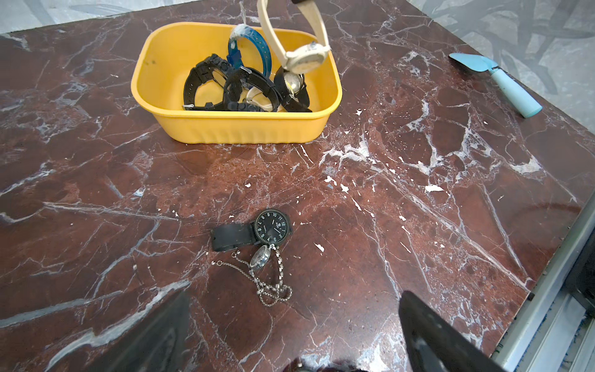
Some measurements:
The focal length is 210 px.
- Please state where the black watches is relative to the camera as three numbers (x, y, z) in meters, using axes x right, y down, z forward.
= [-0.087, -0.123, 0.281]
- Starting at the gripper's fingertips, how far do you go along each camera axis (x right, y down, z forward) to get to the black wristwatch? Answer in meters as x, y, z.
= [-0.042, -0.002, 0.132]
